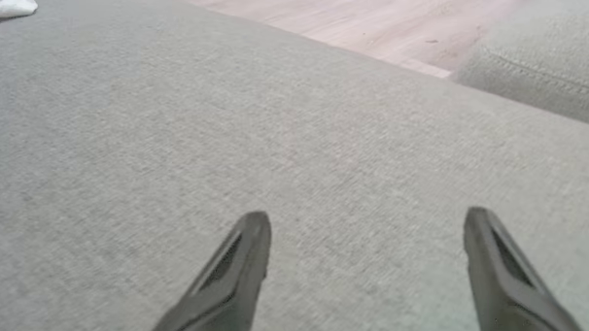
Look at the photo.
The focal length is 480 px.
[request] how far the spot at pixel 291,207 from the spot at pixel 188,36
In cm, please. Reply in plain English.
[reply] From the spot at pixel 291,207 to the spot at pixel 188,36 it is 20.8 cm.
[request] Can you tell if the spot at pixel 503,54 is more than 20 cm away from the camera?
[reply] yep
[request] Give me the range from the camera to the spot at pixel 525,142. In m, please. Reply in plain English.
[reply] From the lens, the spot at pixel 525,142 is about 0.214 m away.
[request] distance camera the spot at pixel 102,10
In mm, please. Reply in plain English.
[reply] From where the picture was taken, the spot at pixel 102,10 is about 396 mm away.
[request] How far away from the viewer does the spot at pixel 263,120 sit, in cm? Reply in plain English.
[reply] Measured from the camera, the spot at pixel 263,120 is 23.1 cm away.
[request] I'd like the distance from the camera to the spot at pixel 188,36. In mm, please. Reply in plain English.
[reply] Looking through the camera, the spot at pixel 188,36 is about 341 mm away.
